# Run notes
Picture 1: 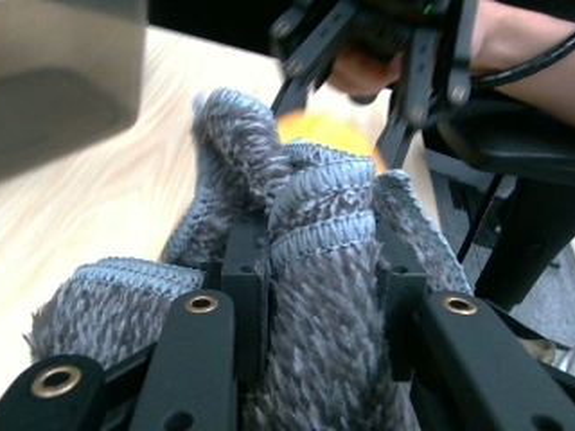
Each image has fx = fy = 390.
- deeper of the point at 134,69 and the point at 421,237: point at 134,69
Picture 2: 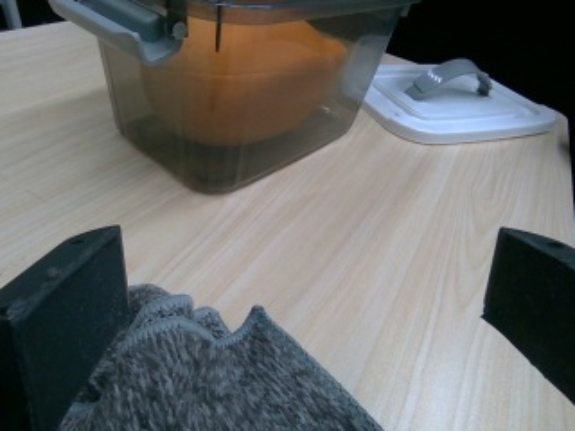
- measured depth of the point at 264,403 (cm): 14.4
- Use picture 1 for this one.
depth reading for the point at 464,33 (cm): 18.4
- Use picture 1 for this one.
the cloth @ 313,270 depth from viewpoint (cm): 7.8
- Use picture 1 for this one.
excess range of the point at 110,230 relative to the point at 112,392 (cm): 18.4
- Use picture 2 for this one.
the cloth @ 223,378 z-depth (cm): 14.9
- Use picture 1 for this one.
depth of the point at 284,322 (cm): 7.8
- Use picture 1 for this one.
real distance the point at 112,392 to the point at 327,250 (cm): 4.5
